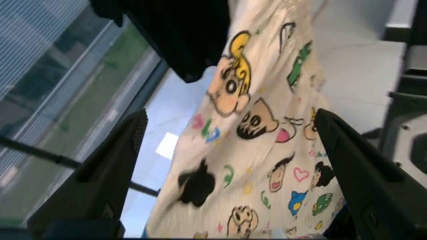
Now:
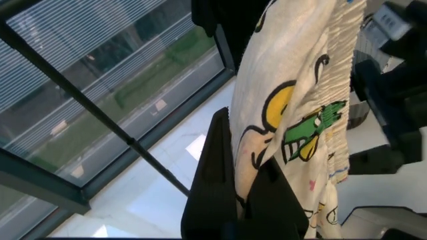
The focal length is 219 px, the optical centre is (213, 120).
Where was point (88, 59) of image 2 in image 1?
[15, 94]
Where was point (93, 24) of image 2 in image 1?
[7, 51]
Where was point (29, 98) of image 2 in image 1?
out of view
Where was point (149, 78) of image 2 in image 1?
[96, 92]
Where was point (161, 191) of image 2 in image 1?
[143, 201]
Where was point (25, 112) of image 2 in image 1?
out of view
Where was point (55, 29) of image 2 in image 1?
out of view
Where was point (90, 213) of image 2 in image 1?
out of view
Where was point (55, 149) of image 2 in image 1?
[12, 197]
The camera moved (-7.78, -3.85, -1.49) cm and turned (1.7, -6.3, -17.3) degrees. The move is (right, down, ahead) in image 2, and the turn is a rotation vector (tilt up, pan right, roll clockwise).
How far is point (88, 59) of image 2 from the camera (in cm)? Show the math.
Same point in image 1: (15, 94)
Lens distortion: too large to triangulate
Depth ≈ 114.4 cm
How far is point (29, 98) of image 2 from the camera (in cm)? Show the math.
Same point in image 1: out of view, so can't triangulate
Depth ≈ 106.0 cm
